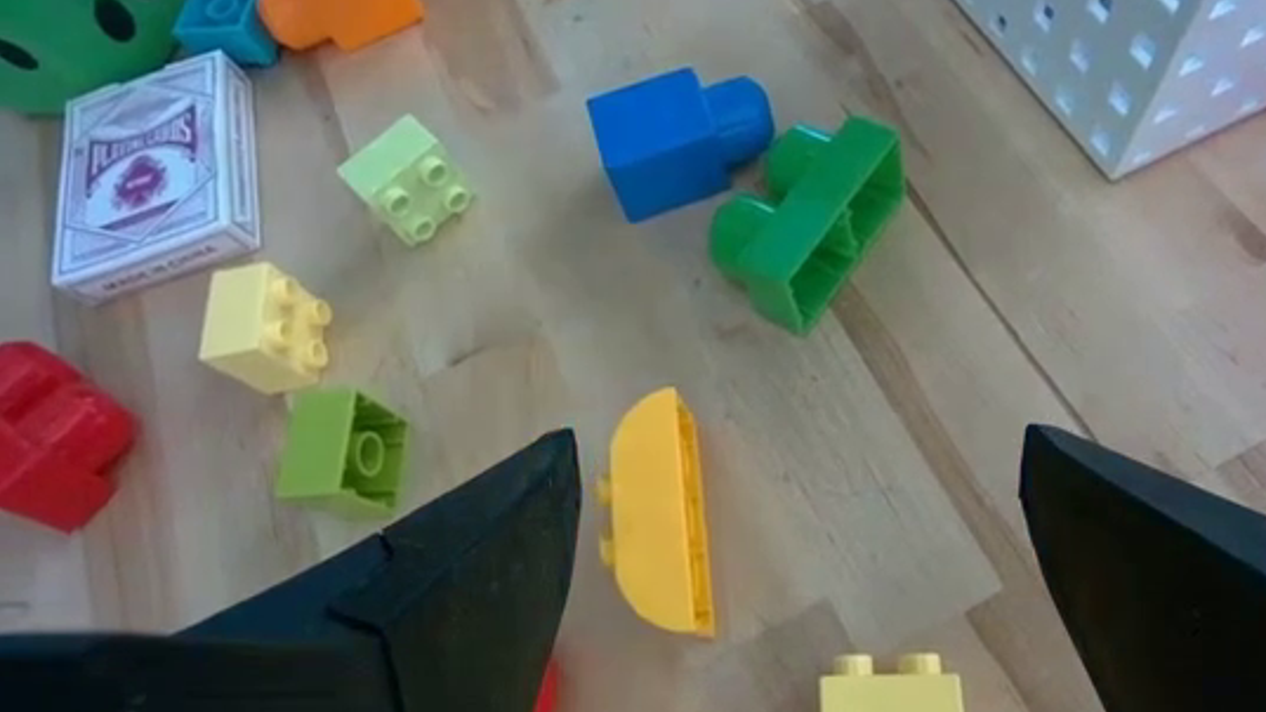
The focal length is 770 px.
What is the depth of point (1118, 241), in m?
0.248
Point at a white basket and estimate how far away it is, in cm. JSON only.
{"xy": [1175, 17], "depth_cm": 19.6}
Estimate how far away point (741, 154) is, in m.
0.263
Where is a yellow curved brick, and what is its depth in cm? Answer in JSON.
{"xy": [661, 510], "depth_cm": 19.8}
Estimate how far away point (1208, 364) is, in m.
0.228
